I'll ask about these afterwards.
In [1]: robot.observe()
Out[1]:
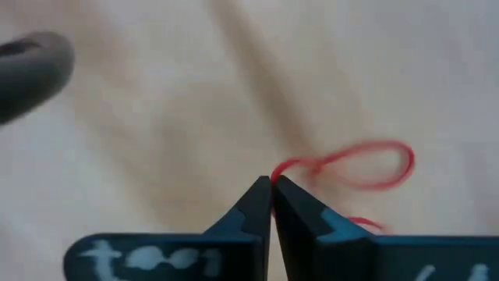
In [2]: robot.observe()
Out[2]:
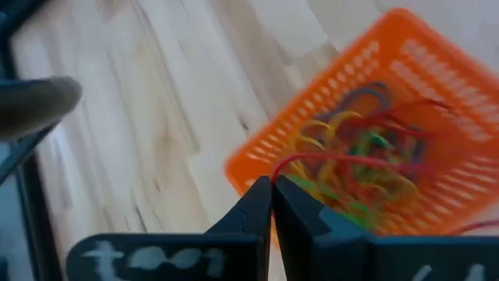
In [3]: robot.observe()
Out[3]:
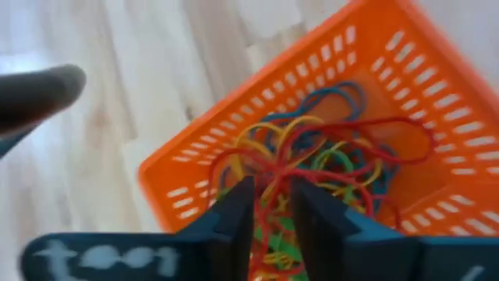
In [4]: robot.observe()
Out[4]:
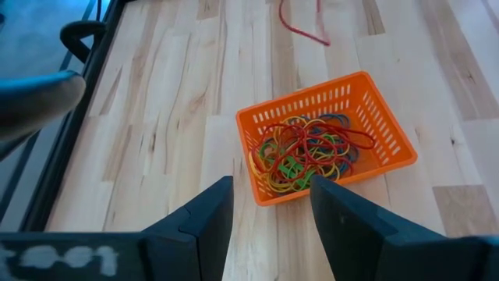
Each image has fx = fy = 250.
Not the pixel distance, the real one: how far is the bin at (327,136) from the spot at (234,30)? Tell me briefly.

Somewhere around 268mm.

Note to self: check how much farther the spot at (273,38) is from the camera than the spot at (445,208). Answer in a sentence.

Depth difference is 158mm.

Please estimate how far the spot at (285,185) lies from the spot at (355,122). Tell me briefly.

About 119mm, straight-line.

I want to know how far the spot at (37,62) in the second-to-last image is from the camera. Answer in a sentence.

The spot at (37,62) in the second-to-last image sits about 252mm away.

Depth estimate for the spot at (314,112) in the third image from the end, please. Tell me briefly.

192mm, roughly.

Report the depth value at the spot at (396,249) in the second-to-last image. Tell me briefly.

Close to 42mm.

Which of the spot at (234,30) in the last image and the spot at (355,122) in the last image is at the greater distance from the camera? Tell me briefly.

Looks like the spot at (234,30) in the last image.

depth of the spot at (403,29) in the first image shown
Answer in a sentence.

I'd estimate 109mm.

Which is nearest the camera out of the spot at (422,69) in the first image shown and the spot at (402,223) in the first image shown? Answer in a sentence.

The spot at (422,69) in the first image shown sits closer.

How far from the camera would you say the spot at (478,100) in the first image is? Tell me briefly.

Depth: 119mm.

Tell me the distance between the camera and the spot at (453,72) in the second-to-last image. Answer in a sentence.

The camera is 100mm from the spot at (453,72) in the second-to-last image.

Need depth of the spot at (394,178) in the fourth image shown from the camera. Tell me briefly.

Somewhere near 276mm.

